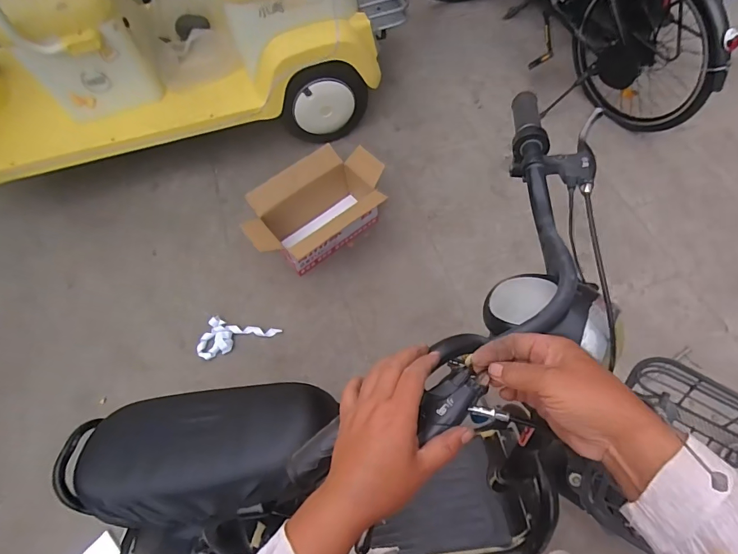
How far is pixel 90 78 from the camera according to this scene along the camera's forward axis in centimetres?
166.6

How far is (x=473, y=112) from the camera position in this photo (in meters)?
1.954

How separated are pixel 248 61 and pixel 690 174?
1941 mm

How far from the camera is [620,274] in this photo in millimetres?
1652

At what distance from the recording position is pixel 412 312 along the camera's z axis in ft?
5.086

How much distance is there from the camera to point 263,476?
25.68 inches

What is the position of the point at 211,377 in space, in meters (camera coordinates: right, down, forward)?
(-0.560, 0.355, 1.450)

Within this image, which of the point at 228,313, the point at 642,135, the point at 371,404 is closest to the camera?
the point at 371,404

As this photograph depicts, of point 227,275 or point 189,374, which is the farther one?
point 227,275

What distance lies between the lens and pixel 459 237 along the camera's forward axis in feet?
5.453

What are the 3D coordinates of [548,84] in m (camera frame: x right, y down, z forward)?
(0.974, -1.047, 2.220)

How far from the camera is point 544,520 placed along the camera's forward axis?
2.550ft

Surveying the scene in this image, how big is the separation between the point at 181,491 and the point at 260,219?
1041 mm

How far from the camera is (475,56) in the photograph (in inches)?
84.08

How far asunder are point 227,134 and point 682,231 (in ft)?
6.354

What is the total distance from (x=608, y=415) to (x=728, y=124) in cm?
238.3

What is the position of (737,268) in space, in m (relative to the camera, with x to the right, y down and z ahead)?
(1.357, -0.030, 1.505)

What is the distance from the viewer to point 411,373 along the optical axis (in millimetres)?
365

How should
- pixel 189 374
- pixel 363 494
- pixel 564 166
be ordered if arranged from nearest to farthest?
pixel 363 494 → pixel 564 166 → pixel 189 374

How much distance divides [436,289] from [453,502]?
809 millimetres

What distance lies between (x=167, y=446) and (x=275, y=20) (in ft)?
4.953

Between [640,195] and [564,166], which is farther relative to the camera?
[640,195]

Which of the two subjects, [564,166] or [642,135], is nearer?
[564,166]
